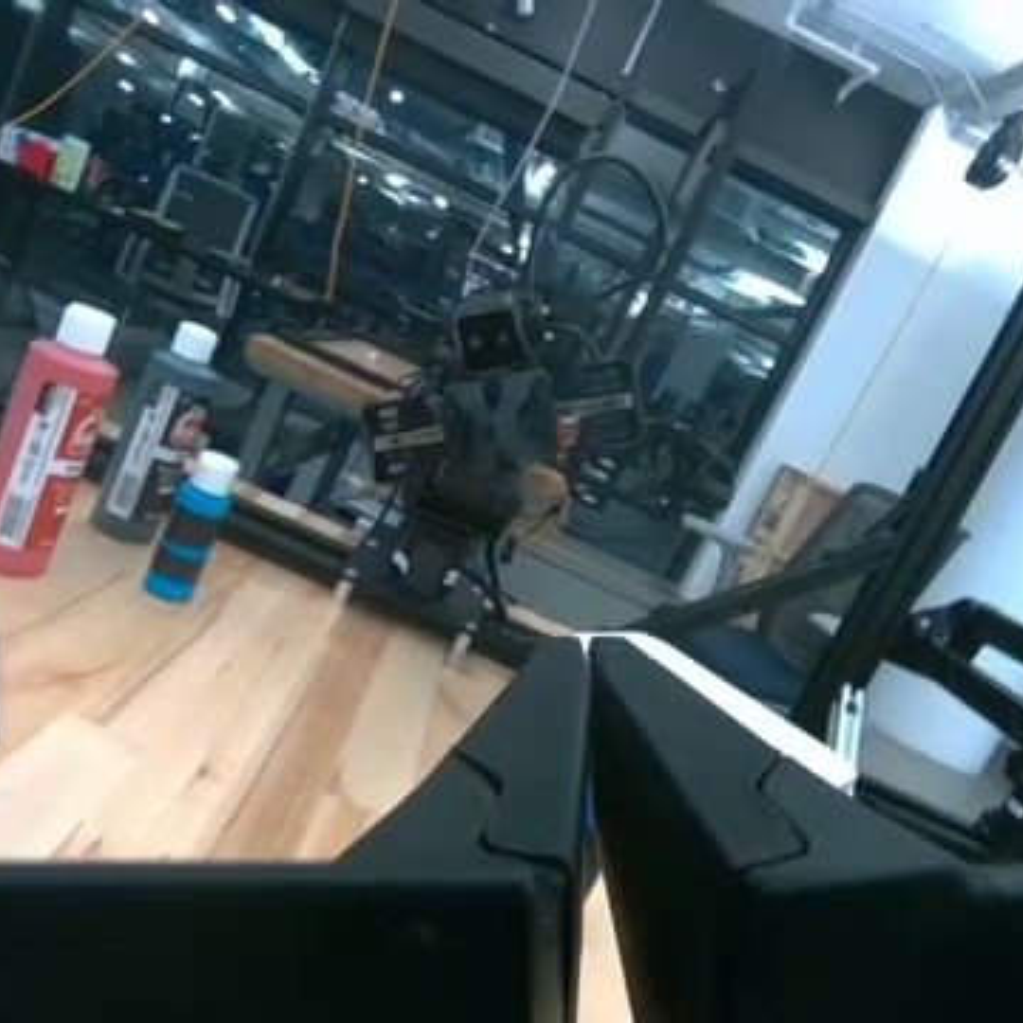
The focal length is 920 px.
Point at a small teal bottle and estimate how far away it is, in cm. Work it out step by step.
Position in the image: (206, 495)
Edge pixels: (165, 598), (222, 455)
Size in the image = √((222 − 165)² + (598 − 455)²) = 154 px
Actual size ≈ 10.3 cm
Depth = focal length × actual size / size in the image = 920 × 10.3 / 154 = 61.5 cm
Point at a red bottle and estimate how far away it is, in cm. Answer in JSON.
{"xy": [66, 373], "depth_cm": 52.1}
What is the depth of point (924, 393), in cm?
405.5
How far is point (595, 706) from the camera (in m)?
0.09
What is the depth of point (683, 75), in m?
4.08
